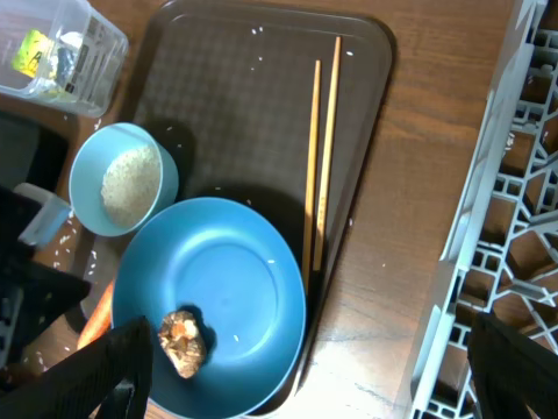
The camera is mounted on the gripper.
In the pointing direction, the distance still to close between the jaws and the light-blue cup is 34.2 centimeters.
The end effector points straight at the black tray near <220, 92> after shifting 10.7 centimeters left and 1.3 centimeters up.
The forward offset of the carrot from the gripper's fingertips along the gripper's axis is 24.0 centimeters.
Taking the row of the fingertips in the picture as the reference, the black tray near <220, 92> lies above it.
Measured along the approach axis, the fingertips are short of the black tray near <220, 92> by 36.5 centimeters.
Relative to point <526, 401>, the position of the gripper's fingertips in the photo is higher.
